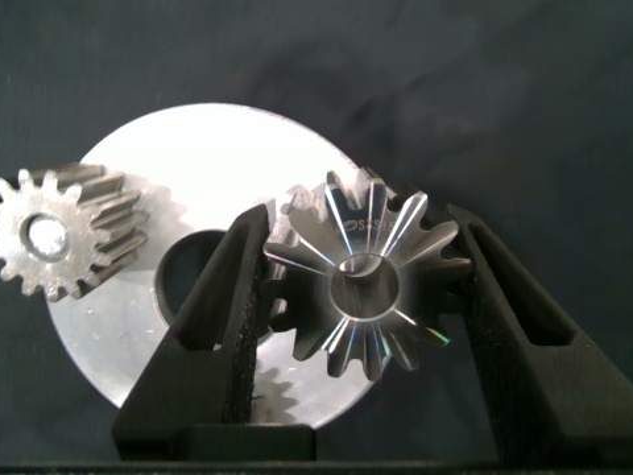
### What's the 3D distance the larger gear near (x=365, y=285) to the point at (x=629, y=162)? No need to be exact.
Roughly 12 cm in a straight line.

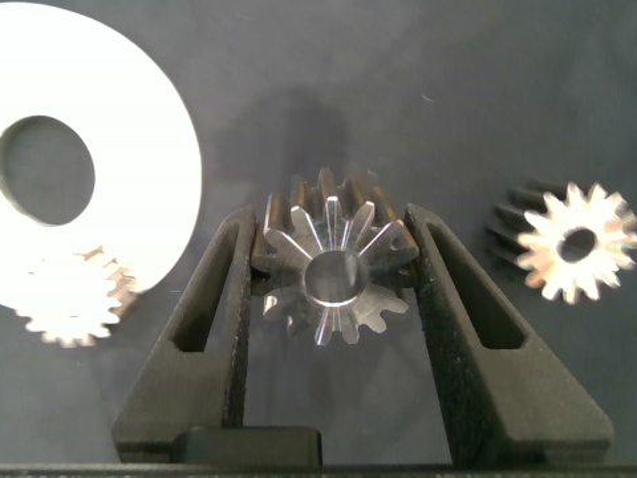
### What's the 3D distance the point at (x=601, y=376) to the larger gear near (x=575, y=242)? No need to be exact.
Roughly 9 cm in a straight line.

